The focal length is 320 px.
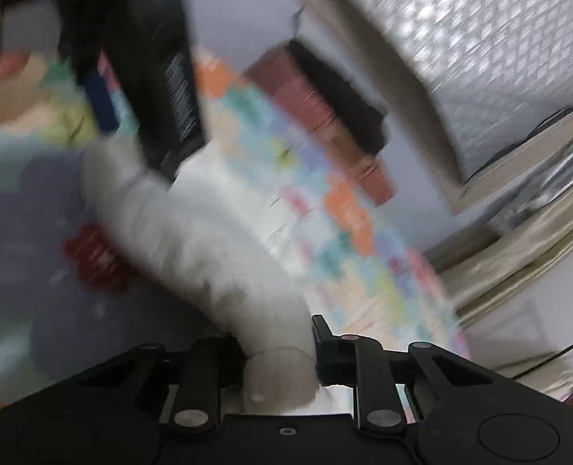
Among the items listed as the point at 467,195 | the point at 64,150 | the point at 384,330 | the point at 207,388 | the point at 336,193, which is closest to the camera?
the point at 207,388

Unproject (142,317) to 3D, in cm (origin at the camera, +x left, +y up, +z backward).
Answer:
(8.1, -4.7, -16.7)

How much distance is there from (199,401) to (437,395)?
5.2 cm

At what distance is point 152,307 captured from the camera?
17.5 cm

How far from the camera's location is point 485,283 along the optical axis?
1.14m

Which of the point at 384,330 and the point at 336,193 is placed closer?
the point at 384,330

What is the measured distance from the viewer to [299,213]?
0.40m

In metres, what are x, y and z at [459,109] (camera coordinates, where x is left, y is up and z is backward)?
(-0.520, 0.380, -0.839)

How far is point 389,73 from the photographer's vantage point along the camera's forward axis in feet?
2.83

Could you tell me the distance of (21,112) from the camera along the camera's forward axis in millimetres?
158

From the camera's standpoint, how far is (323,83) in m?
0.61

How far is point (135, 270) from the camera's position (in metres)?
0.18

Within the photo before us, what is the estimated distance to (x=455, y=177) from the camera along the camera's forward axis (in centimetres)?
116.3

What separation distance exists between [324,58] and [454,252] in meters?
1.07

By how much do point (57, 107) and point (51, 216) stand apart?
98mm

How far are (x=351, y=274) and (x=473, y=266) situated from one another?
3.265 feet

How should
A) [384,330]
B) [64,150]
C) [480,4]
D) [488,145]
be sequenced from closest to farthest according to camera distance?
1. [64,150]
2. [384,330]
3. [480,4]
4. [488,145]

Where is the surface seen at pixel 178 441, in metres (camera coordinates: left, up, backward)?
(0.020, -0.038, -0.049)

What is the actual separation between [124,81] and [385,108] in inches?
38.20

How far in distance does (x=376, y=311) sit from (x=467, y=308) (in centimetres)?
107.4

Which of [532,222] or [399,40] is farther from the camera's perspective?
[532,222]

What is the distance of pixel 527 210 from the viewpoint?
3.534 feet

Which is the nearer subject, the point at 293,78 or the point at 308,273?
the point at 308,273
